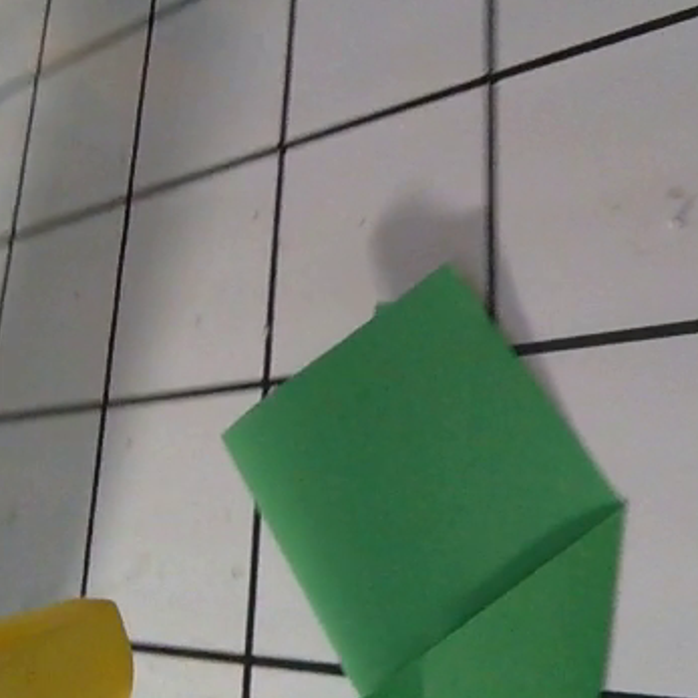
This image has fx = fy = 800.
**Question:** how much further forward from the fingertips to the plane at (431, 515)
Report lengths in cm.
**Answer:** 12.7 centimeters from the fingertips.

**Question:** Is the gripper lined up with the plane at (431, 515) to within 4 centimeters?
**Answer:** No

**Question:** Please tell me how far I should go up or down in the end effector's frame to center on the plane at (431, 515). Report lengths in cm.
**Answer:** The gripper should go 8.4 centimeters down.

